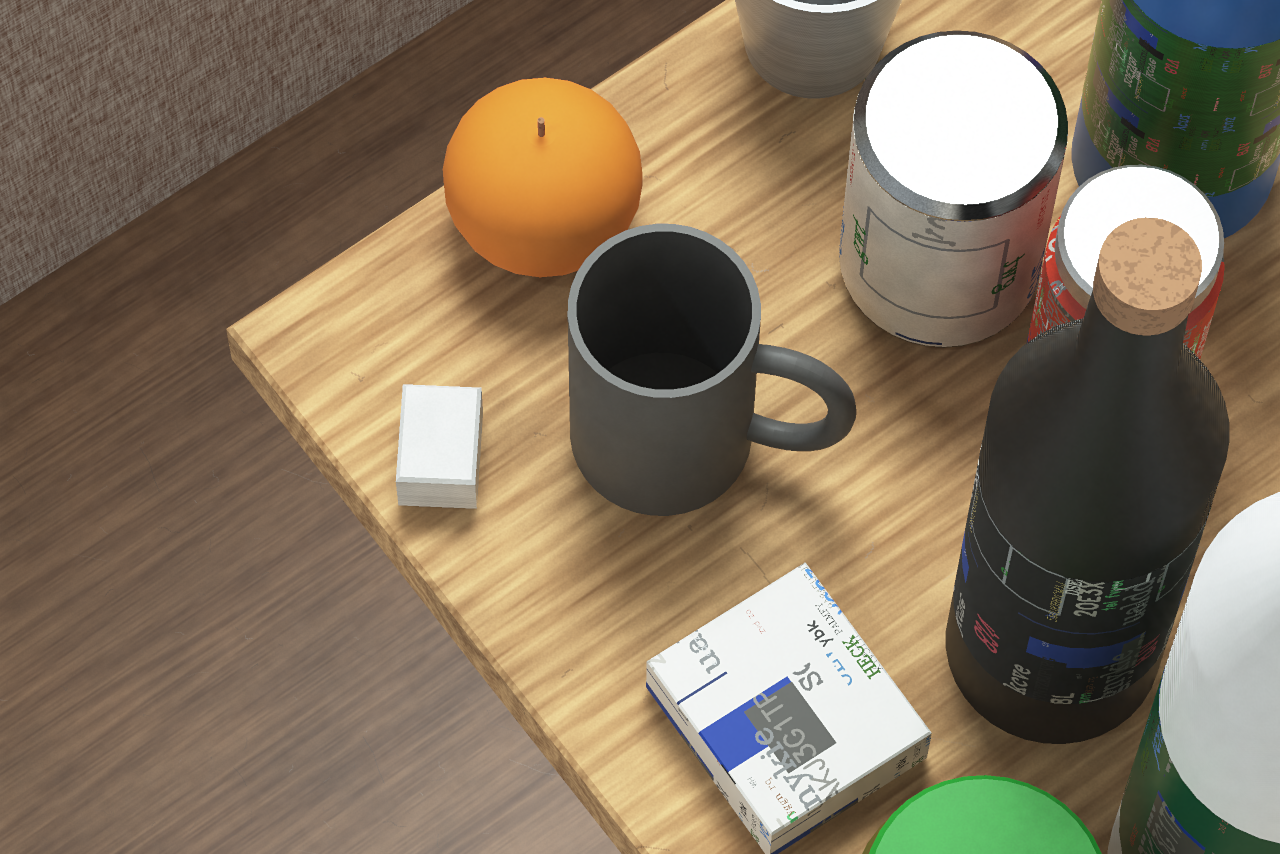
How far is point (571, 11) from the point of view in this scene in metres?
2.340

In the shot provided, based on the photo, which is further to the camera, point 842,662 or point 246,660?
point 246,660

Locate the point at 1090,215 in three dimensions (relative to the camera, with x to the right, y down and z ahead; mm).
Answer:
(151, -71, 1452)

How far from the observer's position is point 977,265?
150.9cm

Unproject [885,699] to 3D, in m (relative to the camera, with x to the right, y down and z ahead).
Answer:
(0.084, 0.094, 1.489)

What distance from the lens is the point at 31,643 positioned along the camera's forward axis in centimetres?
218.8

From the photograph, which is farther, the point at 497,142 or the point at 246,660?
the point at 246,660

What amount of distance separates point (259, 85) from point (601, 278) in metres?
0.800

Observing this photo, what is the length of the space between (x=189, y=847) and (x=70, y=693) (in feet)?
0.338

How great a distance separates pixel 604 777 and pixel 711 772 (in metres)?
0.038

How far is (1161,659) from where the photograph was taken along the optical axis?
4.940 feet

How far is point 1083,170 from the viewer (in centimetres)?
158.7

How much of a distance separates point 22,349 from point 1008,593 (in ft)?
3.141

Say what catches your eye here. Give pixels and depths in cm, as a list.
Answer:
- box [787, 710]: 148.7 cm
- mug [671, 339]: 155.7 cm

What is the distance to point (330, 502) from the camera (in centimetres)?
222.0

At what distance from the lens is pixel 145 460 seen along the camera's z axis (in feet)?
7.314

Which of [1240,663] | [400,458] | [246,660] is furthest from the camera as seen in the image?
[246,660]

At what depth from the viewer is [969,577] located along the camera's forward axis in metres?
1.442
